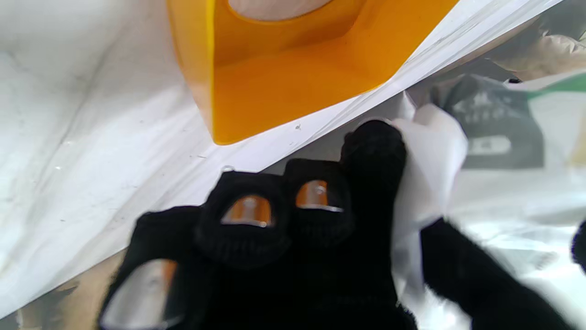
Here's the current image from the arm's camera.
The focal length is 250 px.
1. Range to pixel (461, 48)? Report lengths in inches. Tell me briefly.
The estimated depth of pixel (461, 48) from the camera is 18.3 in.
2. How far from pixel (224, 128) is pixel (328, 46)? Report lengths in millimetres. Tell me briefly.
The straight-line distance between pixel (328, 46) and pixel (224, 128) is 129 mm.
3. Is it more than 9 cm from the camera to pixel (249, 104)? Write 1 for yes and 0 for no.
1
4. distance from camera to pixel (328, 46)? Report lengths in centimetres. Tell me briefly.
From where the picture was taken, pixel (328, 46) is about 22.4 cm away.
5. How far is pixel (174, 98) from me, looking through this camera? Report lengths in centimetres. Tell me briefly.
The camera sees pixel (174, 98) at a depth of 18.7 cm.
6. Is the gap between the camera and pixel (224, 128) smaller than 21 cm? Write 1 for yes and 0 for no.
1
